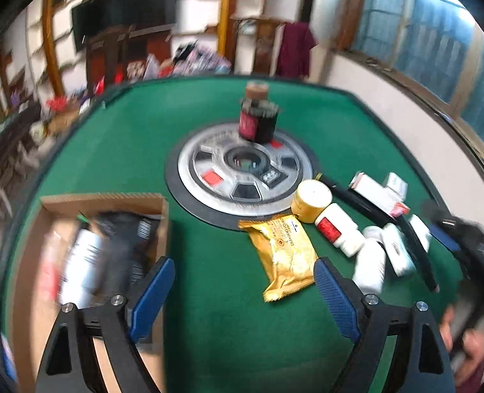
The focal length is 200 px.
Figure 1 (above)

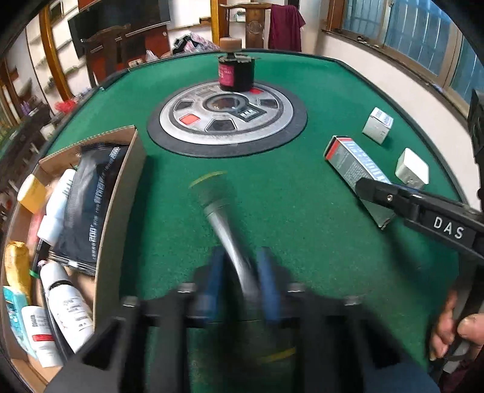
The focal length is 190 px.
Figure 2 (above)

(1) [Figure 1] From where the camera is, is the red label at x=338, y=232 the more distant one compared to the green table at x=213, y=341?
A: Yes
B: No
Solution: A
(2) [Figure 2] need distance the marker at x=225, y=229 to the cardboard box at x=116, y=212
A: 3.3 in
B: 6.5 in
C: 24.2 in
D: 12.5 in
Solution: A
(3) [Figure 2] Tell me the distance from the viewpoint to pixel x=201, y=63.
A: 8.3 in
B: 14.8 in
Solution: B
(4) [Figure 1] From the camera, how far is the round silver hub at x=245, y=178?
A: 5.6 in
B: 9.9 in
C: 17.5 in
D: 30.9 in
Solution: B
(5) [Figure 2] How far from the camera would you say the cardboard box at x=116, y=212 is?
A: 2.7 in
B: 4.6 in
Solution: B
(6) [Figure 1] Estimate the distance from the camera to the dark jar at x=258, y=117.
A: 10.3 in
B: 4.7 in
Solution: A
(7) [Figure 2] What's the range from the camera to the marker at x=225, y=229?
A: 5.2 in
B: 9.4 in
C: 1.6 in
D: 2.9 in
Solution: A
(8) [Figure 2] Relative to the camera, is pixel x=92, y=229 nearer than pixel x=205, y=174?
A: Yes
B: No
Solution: A
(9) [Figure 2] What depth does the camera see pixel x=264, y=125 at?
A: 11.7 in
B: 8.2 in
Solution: B
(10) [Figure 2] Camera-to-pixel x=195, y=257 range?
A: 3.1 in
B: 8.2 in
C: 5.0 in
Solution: C
